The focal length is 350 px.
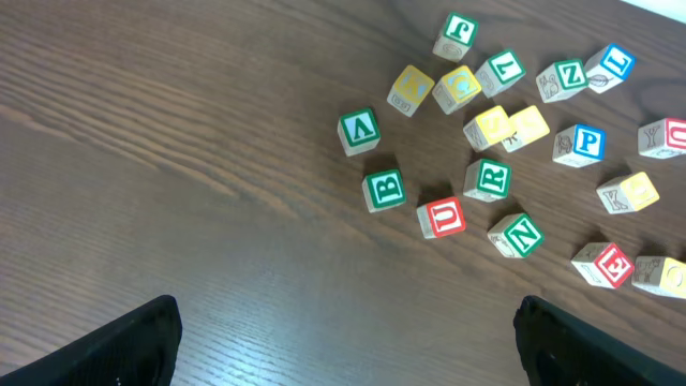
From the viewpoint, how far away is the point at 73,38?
0.334 meters

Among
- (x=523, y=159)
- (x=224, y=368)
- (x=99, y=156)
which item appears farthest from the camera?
(x=523, y=159)

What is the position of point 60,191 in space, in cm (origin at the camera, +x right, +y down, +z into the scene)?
(-25.6, -0.2, 30.9)

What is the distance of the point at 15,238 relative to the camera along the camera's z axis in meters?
0.300

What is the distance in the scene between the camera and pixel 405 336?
31.3 cm

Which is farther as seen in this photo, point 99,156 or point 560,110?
point 560,110

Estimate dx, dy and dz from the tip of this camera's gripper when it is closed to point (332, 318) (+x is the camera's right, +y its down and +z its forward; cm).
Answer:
(-1.1, 7.8, 21.5)

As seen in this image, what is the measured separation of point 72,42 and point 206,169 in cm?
18.3

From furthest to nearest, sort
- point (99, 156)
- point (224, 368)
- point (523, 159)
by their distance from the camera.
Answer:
point (523, 159), point (99, 156), point (224, 368)

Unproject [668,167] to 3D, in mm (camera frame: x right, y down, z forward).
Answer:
(338, -27, 362)

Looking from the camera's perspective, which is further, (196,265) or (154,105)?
(154,105)

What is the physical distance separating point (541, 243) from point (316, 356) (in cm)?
23.8

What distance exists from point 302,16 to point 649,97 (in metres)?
0.381

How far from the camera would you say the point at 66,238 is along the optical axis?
0.995 feet

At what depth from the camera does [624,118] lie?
367 mm

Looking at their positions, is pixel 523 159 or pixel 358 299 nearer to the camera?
pixel 358 299

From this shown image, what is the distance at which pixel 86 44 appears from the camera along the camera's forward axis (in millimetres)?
334

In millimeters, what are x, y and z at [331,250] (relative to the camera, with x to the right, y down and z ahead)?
(-13, 52, 320)

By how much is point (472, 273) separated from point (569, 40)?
27.8 centimetres

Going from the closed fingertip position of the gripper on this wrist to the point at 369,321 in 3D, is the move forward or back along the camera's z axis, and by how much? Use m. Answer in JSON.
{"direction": "forward", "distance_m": 0.217}

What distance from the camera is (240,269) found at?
311 millimetres

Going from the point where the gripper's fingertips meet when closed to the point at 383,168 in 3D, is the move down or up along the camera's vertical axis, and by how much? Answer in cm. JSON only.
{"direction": "up", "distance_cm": 5.7}

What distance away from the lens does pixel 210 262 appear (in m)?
0.310

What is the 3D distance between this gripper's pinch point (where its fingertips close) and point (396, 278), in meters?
0.234

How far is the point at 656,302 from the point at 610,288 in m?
0.048

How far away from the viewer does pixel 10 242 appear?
0.299 m

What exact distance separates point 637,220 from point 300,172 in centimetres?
34.2
